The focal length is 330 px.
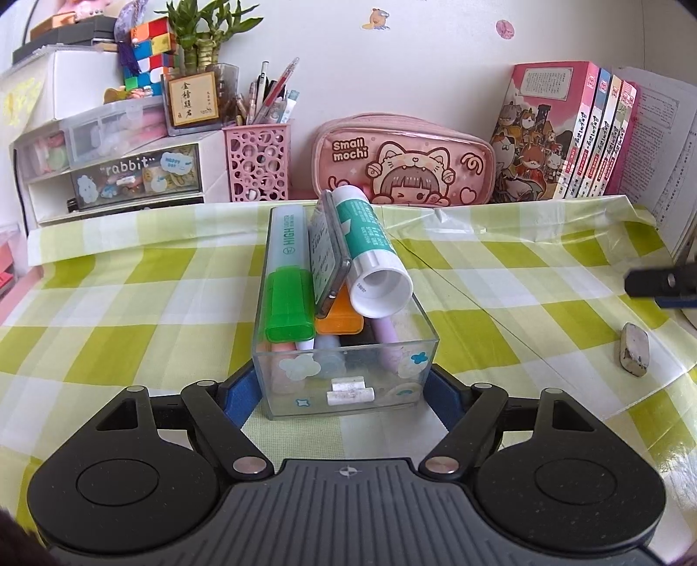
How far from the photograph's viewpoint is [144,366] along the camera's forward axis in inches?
6.21

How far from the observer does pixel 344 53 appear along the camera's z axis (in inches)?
12.96

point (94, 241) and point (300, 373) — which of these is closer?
point (300, 373)

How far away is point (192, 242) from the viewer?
274 mm

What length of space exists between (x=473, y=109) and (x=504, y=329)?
348 millimetres

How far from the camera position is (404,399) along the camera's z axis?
0.466ft

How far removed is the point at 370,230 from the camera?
0.17m

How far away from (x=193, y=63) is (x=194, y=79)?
0.109 ft

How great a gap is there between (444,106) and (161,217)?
0.38 metres

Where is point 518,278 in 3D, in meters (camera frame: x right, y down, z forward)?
(0.148, -0.013, 0.255)

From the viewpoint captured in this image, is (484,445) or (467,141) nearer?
(484,445)

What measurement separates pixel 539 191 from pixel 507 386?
0.857ft

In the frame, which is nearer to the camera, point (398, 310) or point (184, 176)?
point (398, 310)

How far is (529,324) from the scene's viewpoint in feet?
0.67

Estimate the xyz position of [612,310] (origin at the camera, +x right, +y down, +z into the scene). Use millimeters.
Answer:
(235, 15, 218)

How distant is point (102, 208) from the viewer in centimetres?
24.5

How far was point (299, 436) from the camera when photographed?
134 millimetres

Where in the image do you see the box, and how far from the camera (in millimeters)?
(348, 370), 126 millimeters
